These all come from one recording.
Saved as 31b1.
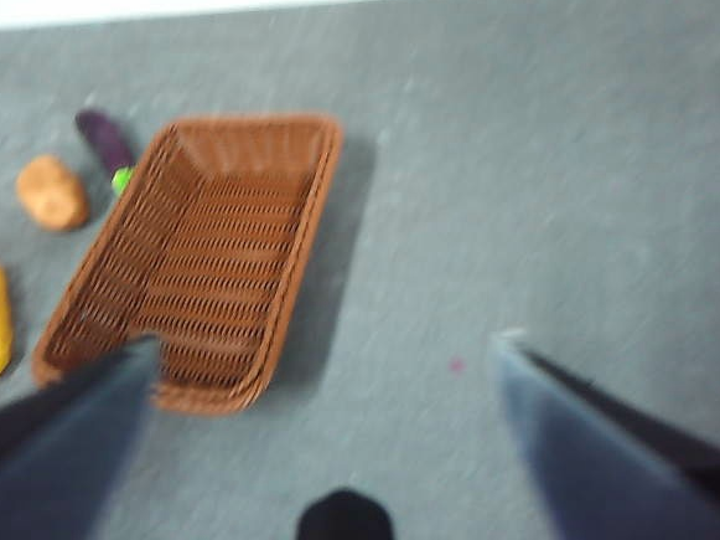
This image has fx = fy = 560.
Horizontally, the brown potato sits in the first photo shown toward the left.
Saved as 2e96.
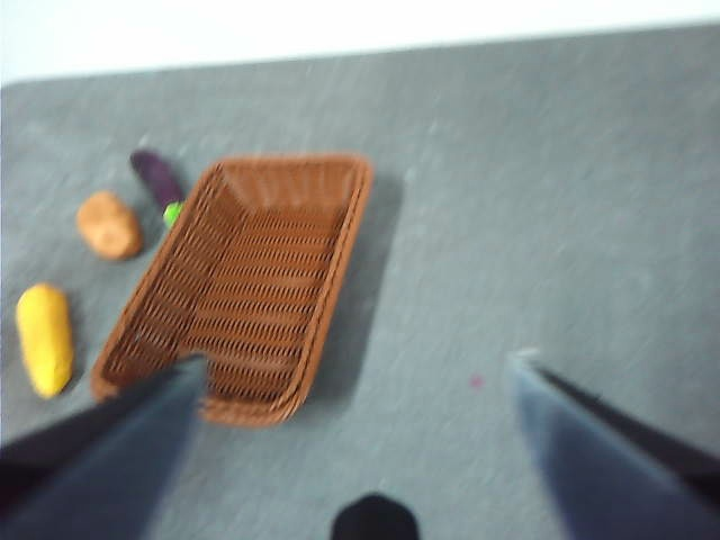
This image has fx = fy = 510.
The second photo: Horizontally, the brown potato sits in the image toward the left.
